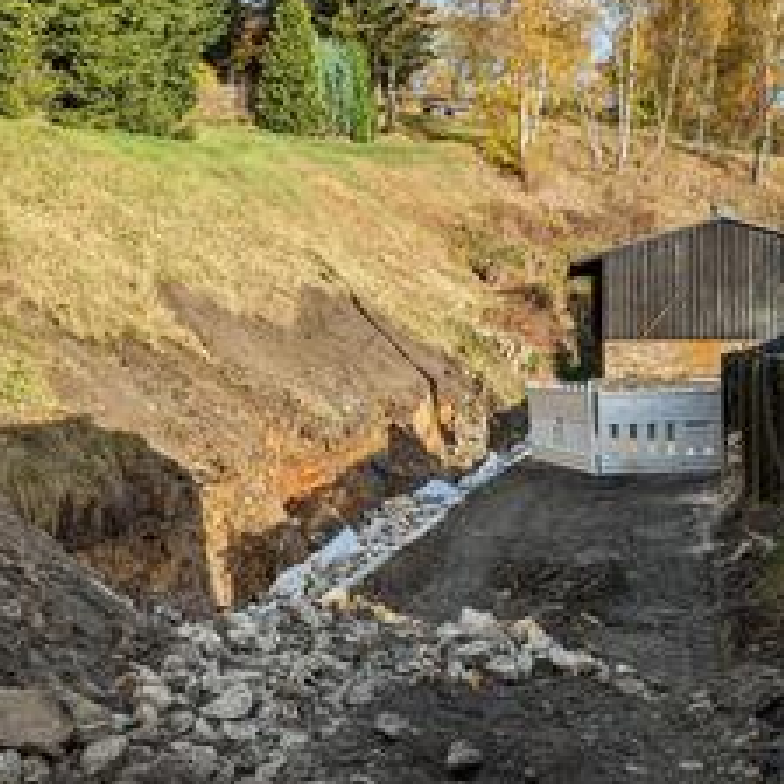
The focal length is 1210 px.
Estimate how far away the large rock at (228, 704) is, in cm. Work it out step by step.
Endpoints: (202, 708), (253, 708)
Actual span: about 30.7 cm
Apparent span = 253 - 202 = 51 px
Distance from the camera = focal length * actual span / apparent span = 1210 * 30.7 / 51 = 728.4 cm
